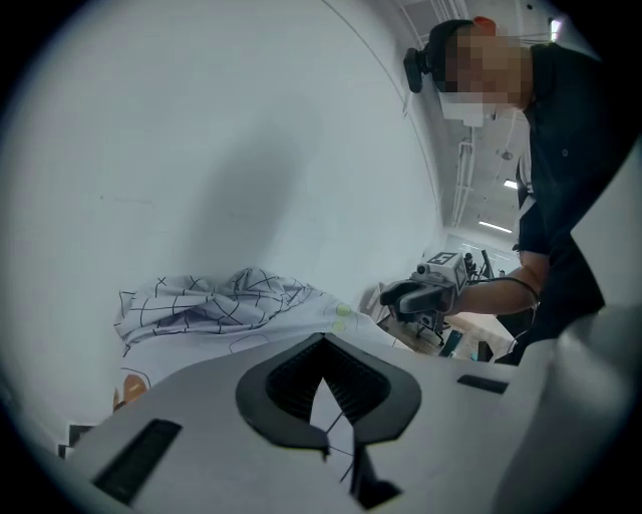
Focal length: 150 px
depth from camera for the cloth at 236,305
Report lengths in m. Just the number.
0.304
depth from camera for the surface at 449,243
Report lengths in m. Just the number.
5.108
depth from camera for the surface at 342,170
Report lengths in m. Just the number.
0.598
